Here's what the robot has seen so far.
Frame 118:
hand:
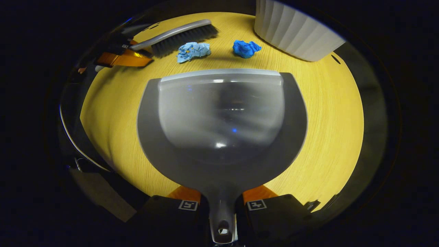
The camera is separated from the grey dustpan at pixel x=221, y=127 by 5.4 inches.
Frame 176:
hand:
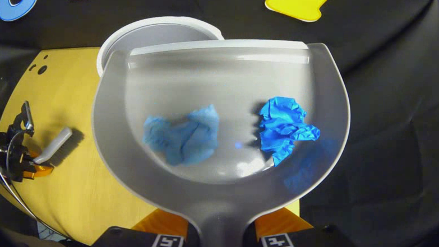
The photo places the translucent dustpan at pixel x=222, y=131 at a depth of 5.7 inches.
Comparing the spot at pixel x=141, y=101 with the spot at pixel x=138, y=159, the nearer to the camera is the spot at pixel x=138, y=159.
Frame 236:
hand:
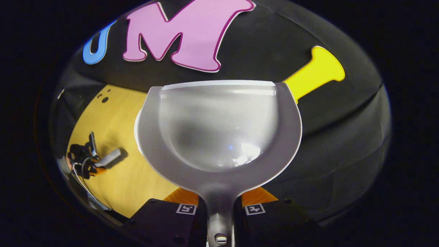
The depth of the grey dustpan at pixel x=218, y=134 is 5.7 inches.
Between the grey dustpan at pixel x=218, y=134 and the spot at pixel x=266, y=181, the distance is 3.4 inches.
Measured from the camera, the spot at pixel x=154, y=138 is 5.0 inches away.
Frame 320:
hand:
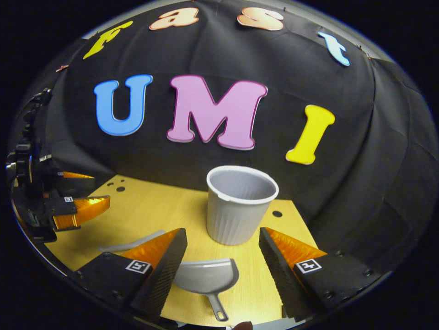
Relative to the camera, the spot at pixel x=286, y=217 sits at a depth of 24.8 inches.
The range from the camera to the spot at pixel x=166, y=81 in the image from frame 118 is 5.6 inches.
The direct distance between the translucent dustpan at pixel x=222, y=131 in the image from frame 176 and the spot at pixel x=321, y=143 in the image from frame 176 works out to 3.1 inches.
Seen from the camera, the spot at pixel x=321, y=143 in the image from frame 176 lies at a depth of 4.8 inches.
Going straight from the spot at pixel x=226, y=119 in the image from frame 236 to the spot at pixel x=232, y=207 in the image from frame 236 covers 4.6 inches.
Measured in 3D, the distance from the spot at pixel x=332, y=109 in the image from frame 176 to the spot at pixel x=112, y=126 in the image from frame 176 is 7.0 inches.
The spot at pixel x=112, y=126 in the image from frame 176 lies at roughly 5.0 inches from the camera.
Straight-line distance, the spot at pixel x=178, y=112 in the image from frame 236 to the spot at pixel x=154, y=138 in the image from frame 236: 2.1 inches.
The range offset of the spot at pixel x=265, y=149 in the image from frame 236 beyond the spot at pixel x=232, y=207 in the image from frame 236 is 2.4 inches.
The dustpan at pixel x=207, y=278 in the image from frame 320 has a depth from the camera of 12.0 inches.
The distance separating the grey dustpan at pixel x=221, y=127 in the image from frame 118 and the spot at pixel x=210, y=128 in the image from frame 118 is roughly 0.5 inches.
